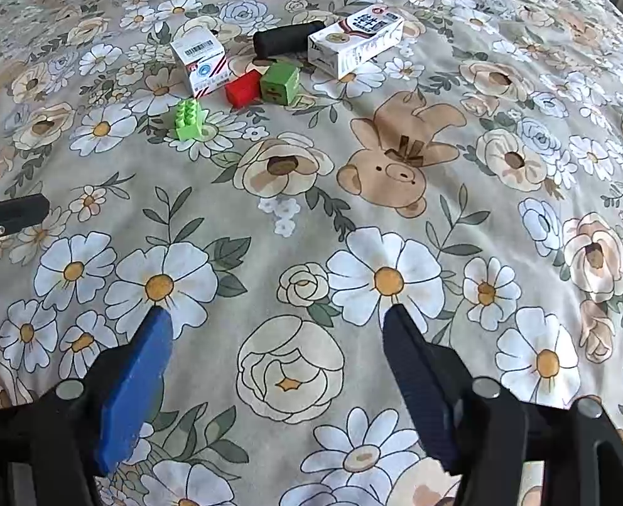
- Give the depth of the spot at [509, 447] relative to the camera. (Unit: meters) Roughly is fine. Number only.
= 0.06
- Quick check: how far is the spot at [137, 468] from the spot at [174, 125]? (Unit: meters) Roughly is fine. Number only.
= 0.32
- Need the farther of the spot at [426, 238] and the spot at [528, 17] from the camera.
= spot at [528, 17]
